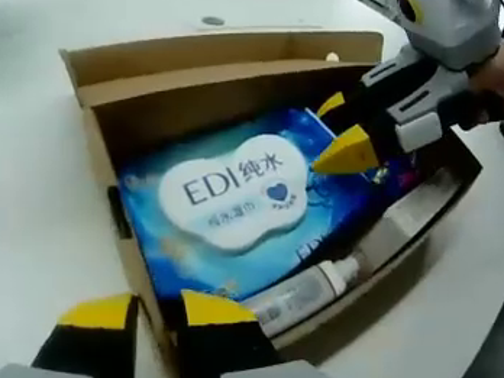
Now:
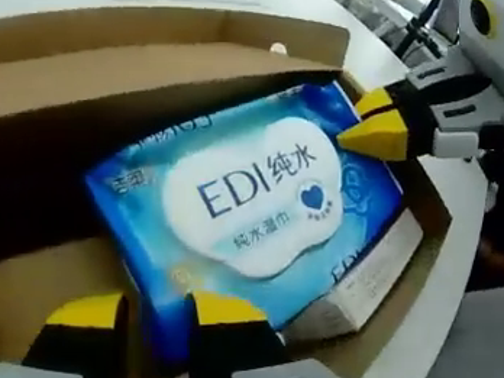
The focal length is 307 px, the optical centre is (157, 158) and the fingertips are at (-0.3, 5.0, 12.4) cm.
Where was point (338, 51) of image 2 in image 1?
[377, 52]
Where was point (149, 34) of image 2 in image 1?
[234, 54]
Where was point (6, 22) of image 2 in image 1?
[126, 46]
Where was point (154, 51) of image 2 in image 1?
[236, 66]
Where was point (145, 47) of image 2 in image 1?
[230, 64]
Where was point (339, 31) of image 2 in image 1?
[376, 36]
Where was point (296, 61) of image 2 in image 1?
[344, 63]
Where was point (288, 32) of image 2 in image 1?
[338, 43]
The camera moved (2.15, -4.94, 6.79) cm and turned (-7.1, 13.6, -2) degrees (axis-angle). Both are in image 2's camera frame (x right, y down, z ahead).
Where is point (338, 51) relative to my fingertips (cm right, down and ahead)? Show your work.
Match in image 1: (377, 52)
Lens distortion: too large to triangulate
Estimated depth ≈ 21.7 cm
Right of the camera ≈ 15.4 cm
Down from the camera ≈ -9.1 cm
Offset = (right, down, depth) - fingertips = (15.4, -9.1, 21.7) - (-0.3, 5.0, 12.4) = (15.7, -14.1, 9.3) cm
Would closing now pinch that exact spot? no
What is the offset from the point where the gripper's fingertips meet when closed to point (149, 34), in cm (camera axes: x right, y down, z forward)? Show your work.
Match in image 1: (234, 54)
Lens distortion: small
With the camera's turn undone = (234, 54) rotated by (7.1, -13.6, 2) degrees = (166, 15)
Shift in y = 15 - 34 = -19 px
Pixels from centre = 15 - 158 = -143 px
Depth = (focal length * move down - pixels from centre * move ahead) / shift = (307 * (-4.94) - (-143) * 6.79) / (-19) = (-1516.58 - (-970.97)) / (-19) = -545.61 / (-19) = 28.7 cm
Right of the camera ≈ -0.8 cm
Down from the camera ≈ -12.3 cm
Offset = (right, down, depth) - fingertips = (-0.8, -12.3, 28.7) - (-0.3, 5.0, 12.4) = (-0.5, -17.3, 16.3) cm
Would closing now pinch that exact spot? no
